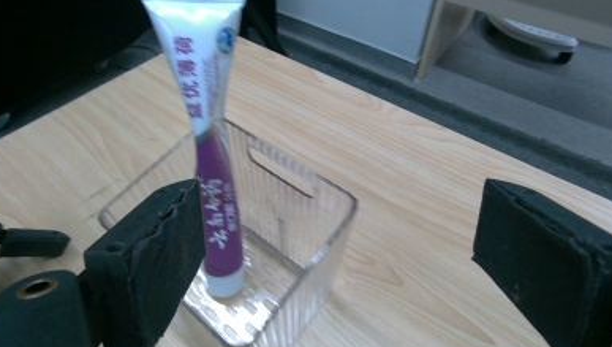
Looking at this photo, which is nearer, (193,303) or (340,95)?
(193,303)

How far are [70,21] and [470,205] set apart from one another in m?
1.50

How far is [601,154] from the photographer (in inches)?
44.72

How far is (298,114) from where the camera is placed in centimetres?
39.0

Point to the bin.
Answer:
[309, 246]

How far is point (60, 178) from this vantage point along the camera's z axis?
33.4 centimetres

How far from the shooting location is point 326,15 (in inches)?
58.44

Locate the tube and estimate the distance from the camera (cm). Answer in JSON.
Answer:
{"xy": [211, 181], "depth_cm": 19.5}

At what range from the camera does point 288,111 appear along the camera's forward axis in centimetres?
39.4

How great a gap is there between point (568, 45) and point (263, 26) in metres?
1.27

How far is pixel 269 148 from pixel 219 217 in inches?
2.13

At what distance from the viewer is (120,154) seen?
35.3cm

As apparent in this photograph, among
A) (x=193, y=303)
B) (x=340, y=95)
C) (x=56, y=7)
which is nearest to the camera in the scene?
(x=193, y=303)

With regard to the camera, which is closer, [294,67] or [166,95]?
[166,95]

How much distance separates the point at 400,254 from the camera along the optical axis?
0.28 m

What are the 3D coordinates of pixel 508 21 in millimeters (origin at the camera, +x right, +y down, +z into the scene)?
(888, -666, 1483)

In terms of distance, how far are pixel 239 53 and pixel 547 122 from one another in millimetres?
1237

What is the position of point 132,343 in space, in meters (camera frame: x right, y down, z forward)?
(-0.033, 0.032, 0.065)

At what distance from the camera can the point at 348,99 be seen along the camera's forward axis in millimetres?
409
